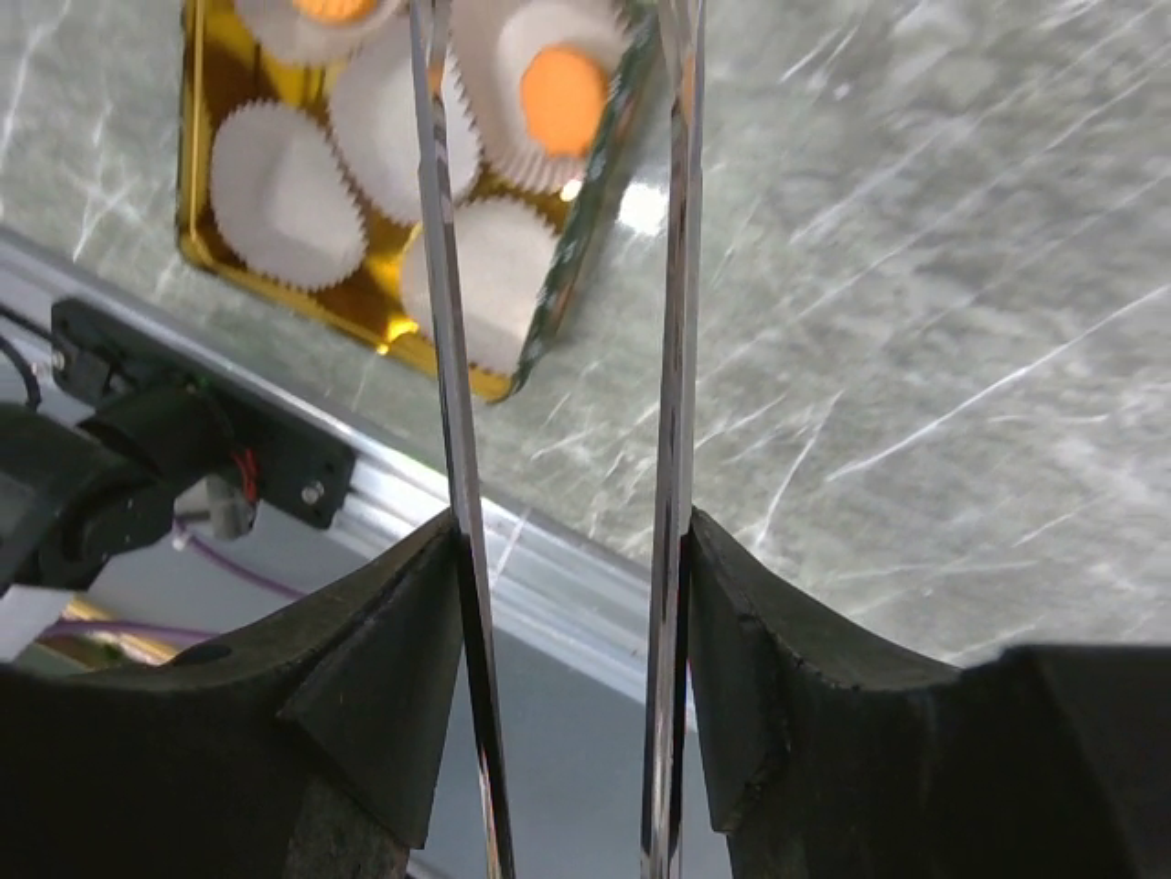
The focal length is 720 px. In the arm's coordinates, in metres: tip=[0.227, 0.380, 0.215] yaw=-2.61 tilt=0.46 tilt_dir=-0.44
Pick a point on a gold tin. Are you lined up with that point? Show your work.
Gold tin: pixel (229, 72)
Going straight down, the gripper lands at: (714, 269)
Error right in the picture ≈ -0.204 m
Error up in the picture ≈ 0.079 m
Picture right, in the arm's axes = (cos(yaw), sin(yaw)) = (cos(-2.61), sin(-2.61)) = (-0.862, -0.507)
Picture up, in the arm's axes = (-sin(yaw), cos(yaw)) = (0.507, -0.862)
Move = error right * picture right + error up * picture up = -0.204 * (-0.862, -0.507) + 0.079 * (0.507, -0.862) = (0.216, 0.035) m
Goal = tip + move = (0.227, 0.380) + (0.216, 0.035) = (0.443, 0.415) m
Length of the move = sqrt(0.216^2 + 0.035^2) = 0.219 m
Lined up (within 0.02 m)? 0.219 >= 0.02, so no
